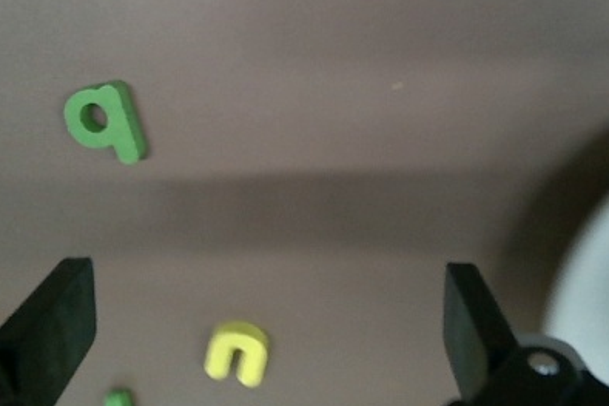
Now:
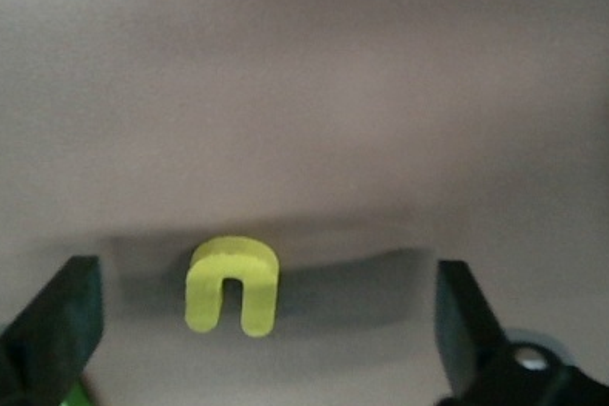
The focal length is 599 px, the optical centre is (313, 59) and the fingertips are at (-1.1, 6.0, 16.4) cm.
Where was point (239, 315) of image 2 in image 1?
[241, 372]
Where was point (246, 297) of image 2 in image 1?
[246, 362]
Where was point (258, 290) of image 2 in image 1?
[254, 359]
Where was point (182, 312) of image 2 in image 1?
[204, 364]
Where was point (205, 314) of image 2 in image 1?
[219, 368]
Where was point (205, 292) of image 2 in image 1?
[221, 355]
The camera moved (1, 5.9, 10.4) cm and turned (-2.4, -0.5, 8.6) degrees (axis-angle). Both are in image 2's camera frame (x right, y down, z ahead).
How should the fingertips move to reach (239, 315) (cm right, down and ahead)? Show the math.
Same point in image 1: (241, 372)
Lens distortion: small
Without the rotation = (241, 372) rotated by (2.4, 0.5, -8.6) degrees = (292, 347)
Disparity in x = 292 - 239 = 53 px
Pixels from centre = 292 - 313 = -21 px
Depth = (focal length · move right - pixels from centre · move ahead) / disparity = (599 · 1 - (-21) · 10.4) / 53 = (599 - (-218.4)) / 53 = 817.4 / 53 = 15.4 cm
Right of the camera = (x - centre x) · depth / focal length = (239 - 313) · 15.4 / 599 = -1.9 cm
Down from the camera = (y - centre y) · depth / focal length = (315 - 59) · 15.4 / 599 = 6.6 cm
From the fingertips = (right, down, depth) - fingertips = (-1.9, 6.6, 15.4) - (-1.1, 6.0, 16.4) = (-0.8, 0.6, -1.0) cm
Would closing now pinch that exact spot? yes
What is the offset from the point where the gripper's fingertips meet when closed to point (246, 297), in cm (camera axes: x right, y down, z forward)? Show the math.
Same point in image 1: (246, 362)
Lens distortion: small
Without the rotation = (246, 362) rotated by (2.4, 0.5, -8.6) degrees = (296, 337)
Disparity in x = 296 - 246 = 50 px
Pixels from centre = 296 - 313 = -17 px
Depth = (focal length · move right - pixels from centre · move ahead) / disparity = (599 · 1 - (-17) · 10.4) / 50 = (599 - (-176.8)) / 50 = 775.8 / 50 = 15.5 cm
Right of the camera = (x - centre x) · depth / focal length = (246 - 313) · 15.5 / 599 = -1.7 cm
Down from the camera = (y - centre y) · depth / focal length = (297 - 59) · 15.5 / 599 = 6.2 cm
From the fingertips = (right, down, depth) - fingertips = (-1.7, 6.2, 15.5) - (-1.1, 6.0, 16.4) = (-0.6, 0.2, -0.9) cm
Would closing now pinch that exact spot? yes
